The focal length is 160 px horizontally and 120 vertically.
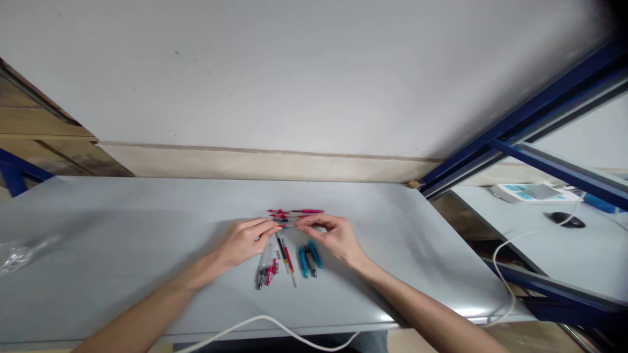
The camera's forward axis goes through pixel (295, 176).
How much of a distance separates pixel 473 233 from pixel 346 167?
1.200 meters

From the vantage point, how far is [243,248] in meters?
0.257

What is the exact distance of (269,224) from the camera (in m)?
0.285

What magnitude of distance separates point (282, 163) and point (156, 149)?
33.5cm

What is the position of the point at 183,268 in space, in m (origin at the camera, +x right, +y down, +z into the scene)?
(-0.188, 0.205, 0.261)

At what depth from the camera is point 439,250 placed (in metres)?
0.450

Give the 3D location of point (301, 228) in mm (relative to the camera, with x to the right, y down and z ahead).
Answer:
(10, 131, 292)

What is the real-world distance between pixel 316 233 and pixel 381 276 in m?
0.122

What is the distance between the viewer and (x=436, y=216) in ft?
1.420

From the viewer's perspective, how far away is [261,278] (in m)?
0.278

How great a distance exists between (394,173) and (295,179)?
301 mm

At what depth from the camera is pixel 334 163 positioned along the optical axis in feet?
1.455

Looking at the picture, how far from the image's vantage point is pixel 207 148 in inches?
16.57

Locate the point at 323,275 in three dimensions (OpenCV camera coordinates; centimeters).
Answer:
(5.1, 24.5, 28.9)

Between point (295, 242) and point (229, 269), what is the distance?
13.7 centimetres

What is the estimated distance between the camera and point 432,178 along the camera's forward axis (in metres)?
0.471

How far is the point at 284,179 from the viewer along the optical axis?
0.487 metres
